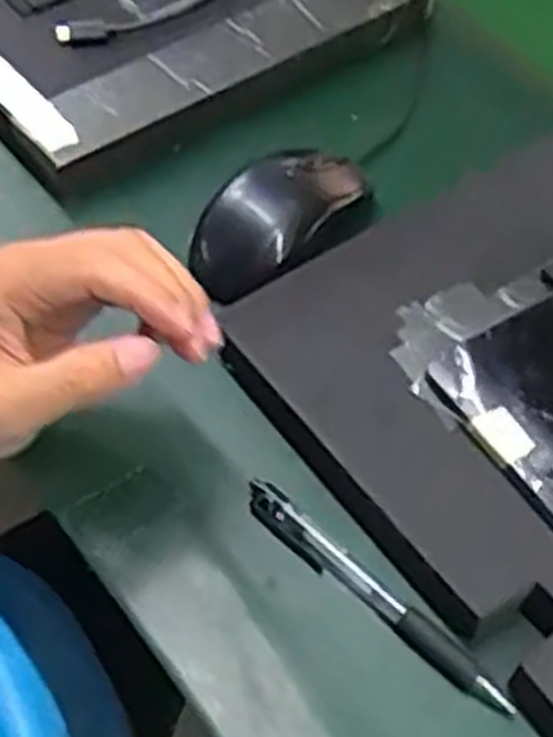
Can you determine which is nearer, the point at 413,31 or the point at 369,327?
the point at 369,327

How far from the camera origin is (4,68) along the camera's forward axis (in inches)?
22.06

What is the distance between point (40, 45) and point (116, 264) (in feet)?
0.858

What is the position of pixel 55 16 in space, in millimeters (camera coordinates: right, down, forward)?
(-127, -201, 585)

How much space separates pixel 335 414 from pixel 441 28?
0.325 meters

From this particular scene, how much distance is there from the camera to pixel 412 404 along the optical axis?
1.427ft

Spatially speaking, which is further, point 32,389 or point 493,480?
point 493,480

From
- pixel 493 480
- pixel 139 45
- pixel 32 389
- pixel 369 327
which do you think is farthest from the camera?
pixel 139 45

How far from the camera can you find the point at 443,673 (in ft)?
1.276

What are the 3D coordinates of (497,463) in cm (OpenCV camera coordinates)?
(9.0, 3.9, 41.5)

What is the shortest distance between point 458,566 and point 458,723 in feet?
0.194

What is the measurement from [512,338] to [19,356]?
21.3cm

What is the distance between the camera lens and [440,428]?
16.82 inches

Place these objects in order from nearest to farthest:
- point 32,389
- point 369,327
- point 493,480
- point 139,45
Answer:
point 32,389 < point 493,480 < point 369,327 < point 139,45

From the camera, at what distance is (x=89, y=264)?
14.26 inches

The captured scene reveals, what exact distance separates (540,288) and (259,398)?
0.138 metres

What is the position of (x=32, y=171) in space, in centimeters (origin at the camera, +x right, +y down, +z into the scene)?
(-13.3, -10.7, 55.1)

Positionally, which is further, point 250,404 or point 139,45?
point 139,45

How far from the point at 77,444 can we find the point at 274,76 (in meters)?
0.250

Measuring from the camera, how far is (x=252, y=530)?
425 millimetres

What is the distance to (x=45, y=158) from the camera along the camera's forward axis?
53.4cm

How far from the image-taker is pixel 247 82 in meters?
0.563

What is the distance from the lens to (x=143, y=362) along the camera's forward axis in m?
0.370
